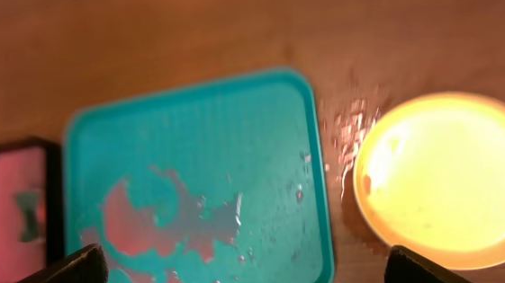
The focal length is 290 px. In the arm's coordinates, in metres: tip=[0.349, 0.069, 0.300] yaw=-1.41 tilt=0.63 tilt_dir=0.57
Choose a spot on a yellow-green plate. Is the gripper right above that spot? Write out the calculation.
Yellow-green plate: pixel (450, 180)
Going straight down, the gripper lands at: (310, 216)
Offset right in the picture ≈ 0.161 m
Offset up in the picture ≈ 0.044 m
Picture right, in the arm's axes = (cos(yaw), sin(yaw)) = (cos(-1.41), sin(-1.41)) = (0.160, -0.987)
Picture up, in the arm's axes = (-sin(yaw), cos(yaw)) = (0.987, 0.160)
Move = offset right × picture right + offset up × picture up = 0.161 × (0.160, -0.987) + 0.044 × (0.987, 0.160) = (0.069, -0.152) m
Goal = tip + move = (0.349, 0.069) + (0.069, -0.152) = (0.418, -0.083) m
Distance to move = √(0.069² + (-0.152)²) = 0.167 m
Lined up (within 0.02 m)? 0.167 ≥ 0.02, so no
